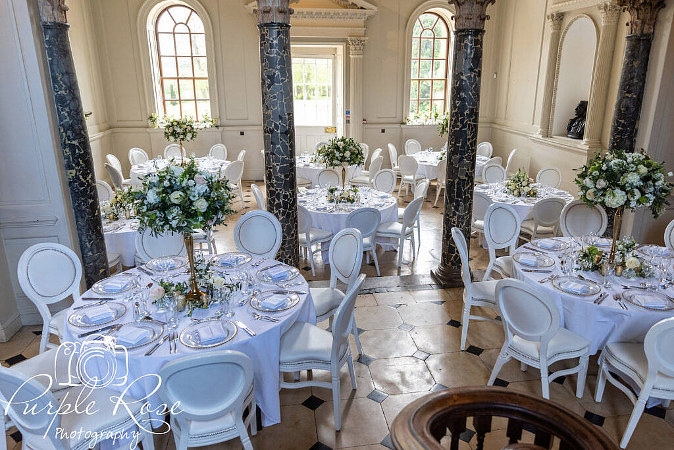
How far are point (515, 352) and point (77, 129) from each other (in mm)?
4207

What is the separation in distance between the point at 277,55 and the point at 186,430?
3296 millimetres

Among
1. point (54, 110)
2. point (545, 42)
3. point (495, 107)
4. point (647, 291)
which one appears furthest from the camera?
point (495, 107)

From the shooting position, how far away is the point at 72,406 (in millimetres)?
2619

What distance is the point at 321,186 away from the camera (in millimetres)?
6938

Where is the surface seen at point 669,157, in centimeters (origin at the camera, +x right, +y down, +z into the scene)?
(391, -79, 539)

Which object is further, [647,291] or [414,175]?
[414,175]

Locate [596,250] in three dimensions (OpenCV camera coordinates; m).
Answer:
(2.10, 0.21, 3.71)

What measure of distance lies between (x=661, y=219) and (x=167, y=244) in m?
5.72

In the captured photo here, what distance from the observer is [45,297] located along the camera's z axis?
11.6 feet

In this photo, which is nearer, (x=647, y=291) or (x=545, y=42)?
(x=647, y=291)

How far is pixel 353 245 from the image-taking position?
3768 millimetres

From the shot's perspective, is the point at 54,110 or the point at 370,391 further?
the point at 54,110

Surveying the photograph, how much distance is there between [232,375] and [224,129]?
28.0 feet

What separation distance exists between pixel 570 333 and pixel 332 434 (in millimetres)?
1865

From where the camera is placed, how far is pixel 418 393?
3.48 m

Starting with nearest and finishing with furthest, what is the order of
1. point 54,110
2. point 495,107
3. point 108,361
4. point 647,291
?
1. point 108,361
2. point 647,291
3. point 54,110
4. point 495,107

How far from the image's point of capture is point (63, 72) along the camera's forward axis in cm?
409

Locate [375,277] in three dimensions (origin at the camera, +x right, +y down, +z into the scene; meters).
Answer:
(0.47, 0.63, 5.55)

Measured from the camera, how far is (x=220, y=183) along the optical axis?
3033mm

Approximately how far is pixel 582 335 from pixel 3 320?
4.94m

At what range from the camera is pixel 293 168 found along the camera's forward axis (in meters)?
4.75

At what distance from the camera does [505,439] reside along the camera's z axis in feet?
9.89
